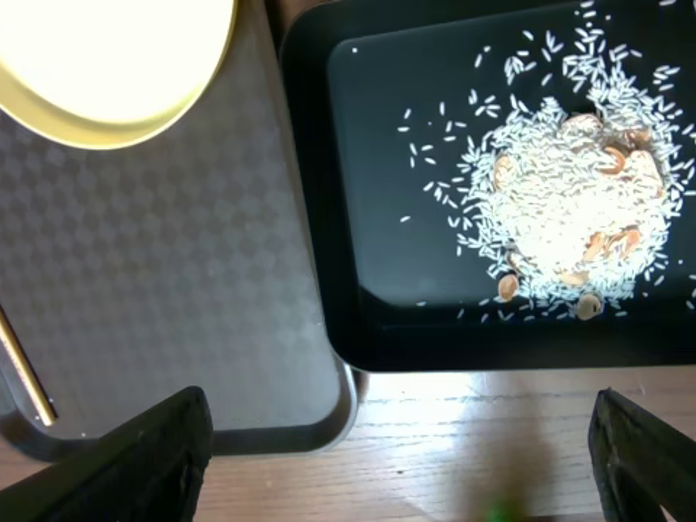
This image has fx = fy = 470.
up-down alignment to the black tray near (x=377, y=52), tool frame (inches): up by 3
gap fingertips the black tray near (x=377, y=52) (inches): 8
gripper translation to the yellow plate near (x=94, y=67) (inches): left by 7; up by 2; forward by 9
